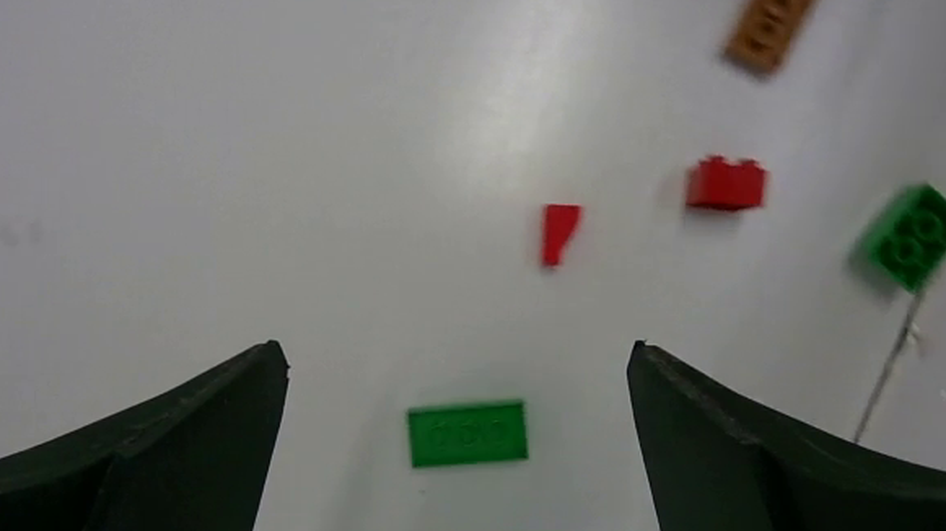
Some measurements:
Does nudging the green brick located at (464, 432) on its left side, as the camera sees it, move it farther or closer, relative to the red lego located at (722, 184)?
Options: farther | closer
closer
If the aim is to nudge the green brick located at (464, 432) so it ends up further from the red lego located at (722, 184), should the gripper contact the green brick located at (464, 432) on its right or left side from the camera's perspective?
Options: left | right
right
